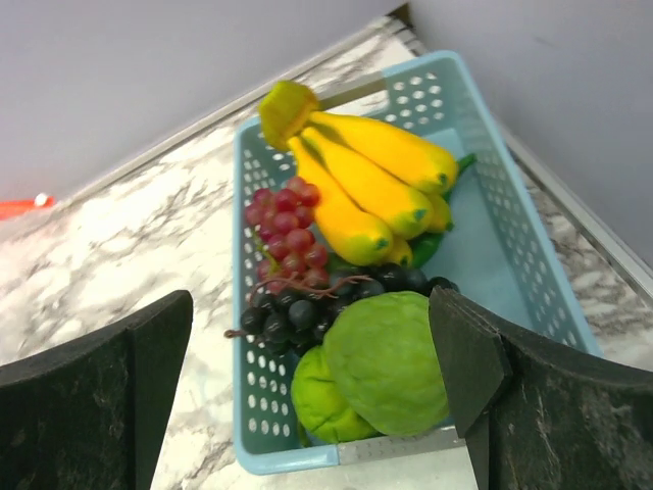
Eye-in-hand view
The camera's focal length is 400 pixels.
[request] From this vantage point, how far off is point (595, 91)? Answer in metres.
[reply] About 0.292 metres
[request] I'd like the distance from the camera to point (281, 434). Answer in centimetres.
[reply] About 28.3 centimetres
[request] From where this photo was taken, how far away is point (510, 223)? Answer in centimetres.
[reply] About 28.8 centimetres
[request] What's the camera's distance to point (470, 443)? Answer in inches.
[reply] About 4.3 inches
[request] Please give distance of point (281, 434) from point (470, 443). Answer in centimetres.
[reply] About 20.3 centimetres
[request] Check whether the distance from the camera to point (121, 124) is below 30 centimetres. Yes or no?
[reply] No
